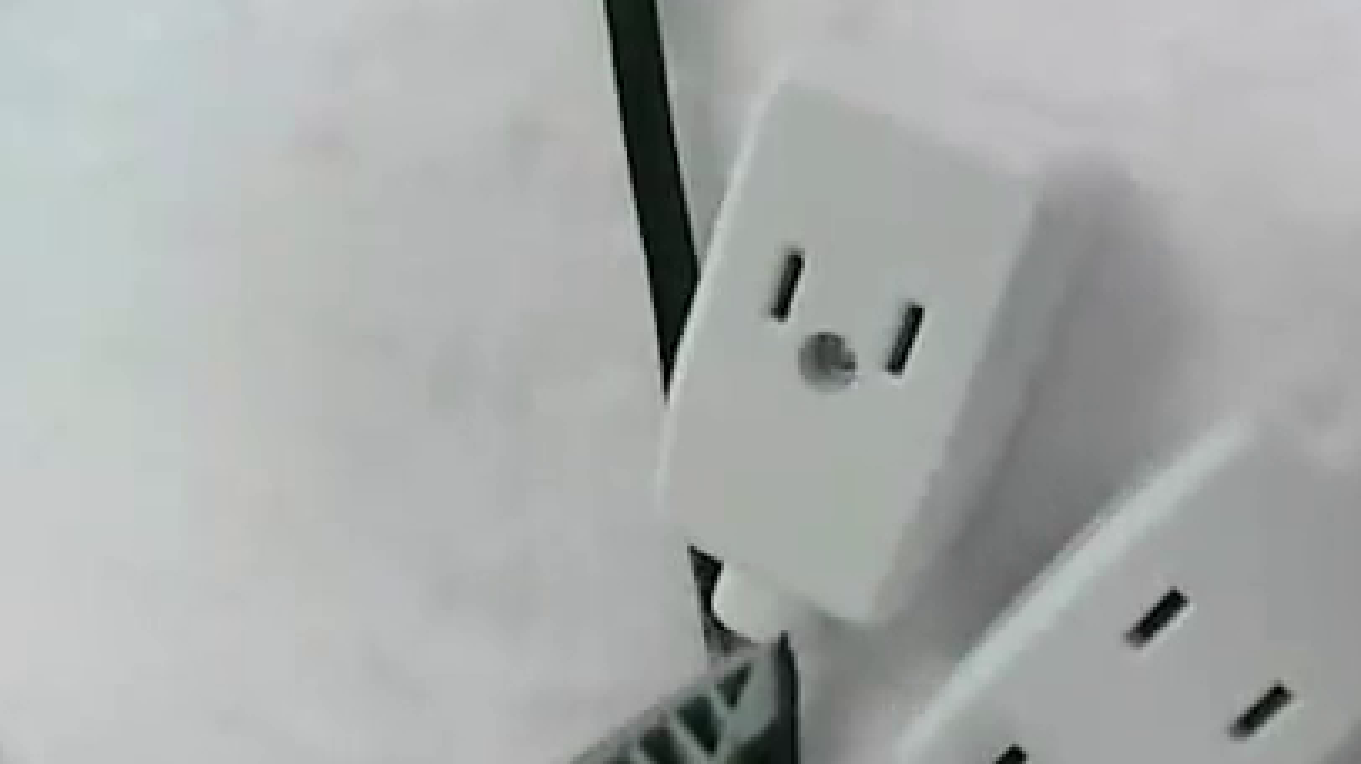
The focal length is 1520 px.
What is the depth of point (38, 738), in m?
0.194
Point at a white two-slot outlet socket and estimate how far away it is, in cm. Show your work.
Location: (879, 283)
Edges: (692, 322), (1005, 441)
Size in the image = √((1005 - 692)² + (441 - 322)²) = 335 px
Real size ≈ 3.1 cm
Depth = focal length · real size / size in the image = 1520 · 3.1 / 335 = 14.1 cm
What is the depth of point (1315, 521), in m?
0.124
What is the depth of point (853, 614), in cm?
14.0
